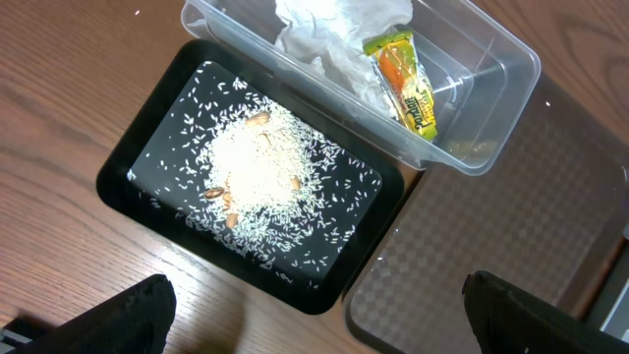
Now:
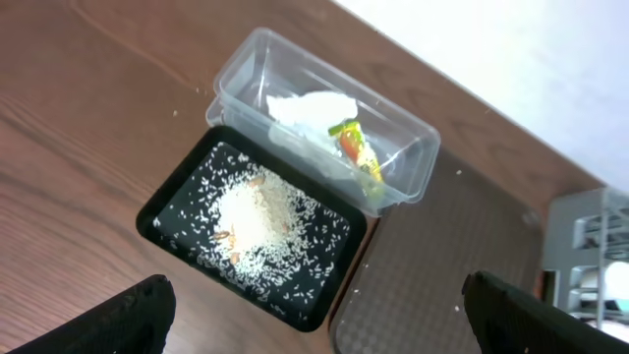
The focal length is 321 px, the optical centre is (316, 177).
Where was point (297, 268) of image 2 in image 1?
[309, 232]
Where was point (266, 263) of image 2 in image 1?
[271, 225]
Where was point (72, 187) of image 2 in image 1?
[15, 128]
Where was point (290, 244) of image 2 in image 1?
[301, 203]
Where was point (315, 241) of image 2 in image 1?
[334, 199]
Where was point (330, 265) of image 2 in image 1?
[351, 228]
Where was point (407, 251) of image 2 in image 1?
[451, 211]
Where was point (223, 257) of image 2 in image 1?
[218, 218]
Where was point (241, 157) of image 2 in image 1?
[236, 84]
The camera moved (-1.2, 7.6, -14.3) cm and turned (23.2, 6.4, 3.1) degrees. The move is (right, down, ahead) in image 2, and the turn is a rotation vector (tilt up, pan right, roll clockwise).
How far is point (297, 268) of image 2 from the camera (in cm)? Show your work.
Match in image 1: (309, 232)
Lens distortion: small
With the camera's turn undone = (309, 232) rotated by (-23.2, -6.4, -3.1) degrees = (276, 388)
Parallax in y = 388 - 268 = 120 px
Pixels from centre = 388 - 177 = 211 px
Depth = (focal length * move down - pixels from centre * move ahead) / parallax = (321 * 7.6 - 211 * (-14.3)) / 120 = (2439.6 - (-3017.3)) / 120 = 5456.9 / 120 = 45.5 cm
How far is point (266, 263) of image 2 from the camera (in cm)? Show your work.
Match in image 1: (271, 225)
Lens distortion: small
With the camera's turn undone = (271, 225) rotated by (-23.2, -6.4, -3.1) degrees = (230, 383)
Parallax in y = 383 - 263 = 120 px
Pixels from centre = 383 - 177 = 206 px
Depth = (focal length * move down - pixels from centre * move ahead) / parallax = (321 * 7.6 - 206 * (-14.3)) / 120 = (2439.6 - (-2945.8)) / 120 = 5385.4 / 120 = 44.9 cm
